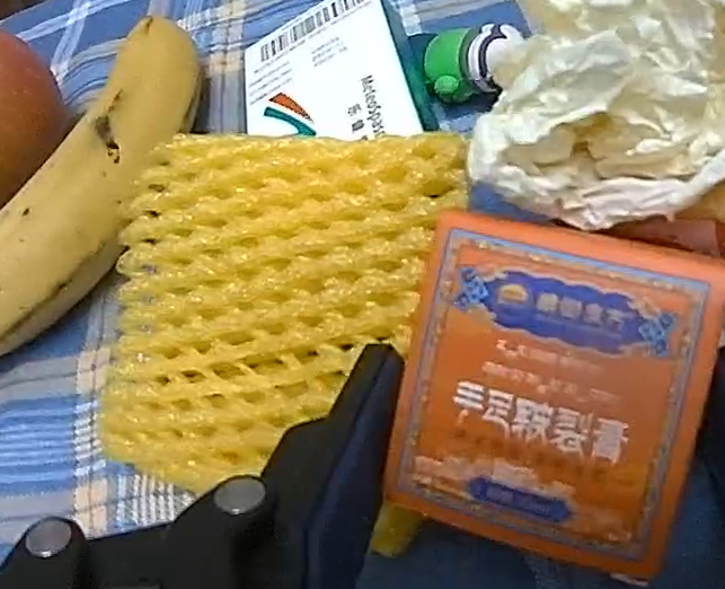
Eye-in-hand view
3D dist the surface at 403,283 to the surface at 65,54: 23.5 centimetres
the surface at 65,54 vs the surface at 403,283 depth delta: 15.6 centimetres
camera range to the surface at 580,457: 9.1 centimetres
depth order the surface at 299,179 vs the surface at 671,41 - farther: the surface at 299,179
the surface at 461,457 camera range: 9.9 centimetres
